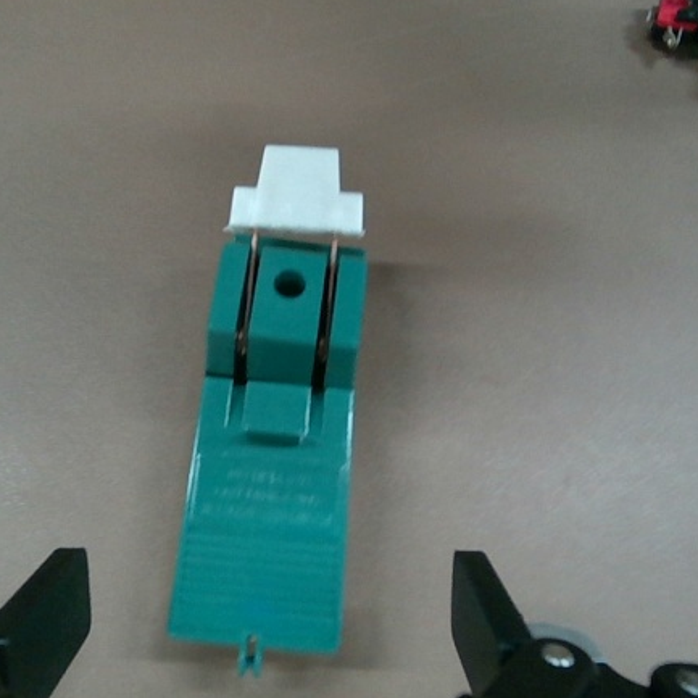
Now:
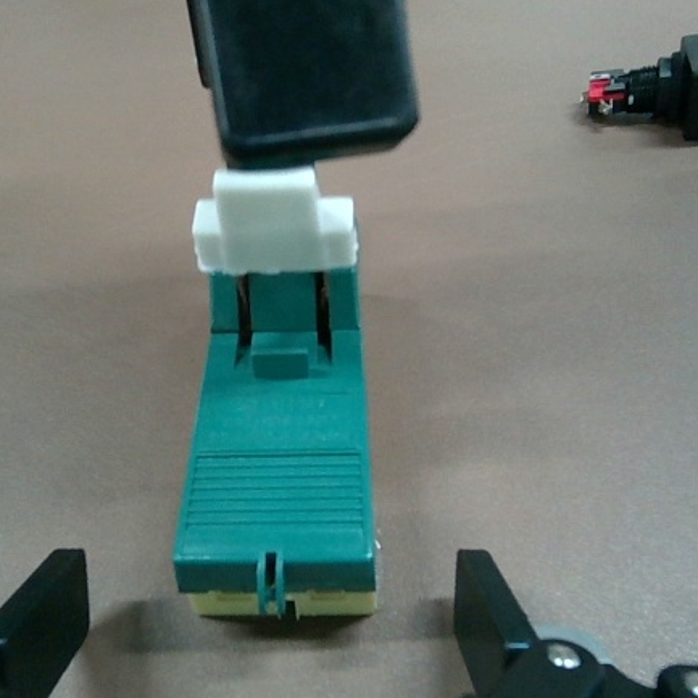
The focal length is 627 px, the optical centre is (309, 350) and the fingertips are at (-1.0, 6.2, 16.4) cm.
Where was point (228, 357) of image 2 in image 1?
[222, 404]
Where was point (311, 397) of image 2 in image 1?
[299, 471]
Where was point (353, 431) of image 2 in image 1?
[334, 514]
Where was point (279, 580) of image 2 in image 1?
[257, 660]
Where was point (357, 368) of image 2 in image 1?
[344, 441]
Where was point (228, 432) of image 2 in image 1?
[218, 504]
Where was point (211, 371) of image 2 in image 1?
[206, 425]
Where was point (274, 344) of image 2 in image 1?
[268, 402]
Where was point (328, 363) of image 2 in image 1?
[318, 427]
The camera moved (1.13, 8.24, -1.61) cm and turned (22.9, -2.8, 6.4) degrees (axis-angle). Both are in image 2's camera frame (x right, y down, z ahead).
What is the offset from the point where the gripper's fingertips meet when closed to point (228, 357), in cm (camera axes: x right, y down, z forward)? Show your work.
In image 1: (222, 404)
Lens distortion: small
Corrected for the turn = (222, 404) rotated by (-22.9, 2.8, -6.4) degrees = (267, 689)
Shift in y = 689 - 357 = 332 px
Pixels from centre = 689 - 350 = 339 px
Depth = (focal length * move down - pixels from centre * move ahead) / shift = (627 * 8.24 - 339 * (-1.61)) / 332 = (5166.48 - (-545.79)) / 332 = 5712.27 / 332 = 17.2 cm
Right of the camera = (x - centre x) * depth / focal length = (228 - 309) * 17.2 / 627 = -2.2 cm
Down from the camera = (y - centre y) * depth / focal length = (357 - 350) * 17.2 / 627 = 0.2 cm
Offset = (right, down, depth) - fingertips = (-2.2, 0.2, 17.2) - (-1.0, 6.2, 16.4) = (-1.2, -6.0, 0.8) cm
If I closed now, would that point be between the fingertips? no
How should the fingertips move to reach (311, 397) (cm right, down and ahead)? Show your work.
In image 1: (299, 471)
Lens distortion: small
Corrected for the turn = (299, 471) rotated by (-22.9, 2.8, -6.4) degrees = (363, 768)
Shift in y = 768 - 397 = 371 px
Pixels from centre = 768 - 350 = 418 px
Depth = (focal length * move down - pixels from centre * move ahead) / shift = (627 * 8.24 - 418 * (-1.61)) / 371 = (5166.48 - (-672.98)) / 371 = 5839.46 / 371 = 15.7 cm
Right of the camera = (x - centre x) * depth / focal length = (311 - 309) * 15.7 / 627 = 0.1 cm
Down from the camera = (y - centre y) * depth / focal length = (397 - 350) * 15.7 / 627 = 1.2 cm
Offset = (right, down, depth) - fingertips = (0.1, 1.2, 15.7) - (-1.0, 6.2, 16.4) = (1.1, -5.0, -0.7) cm
If I closed now, would that point be between the fingertips? no
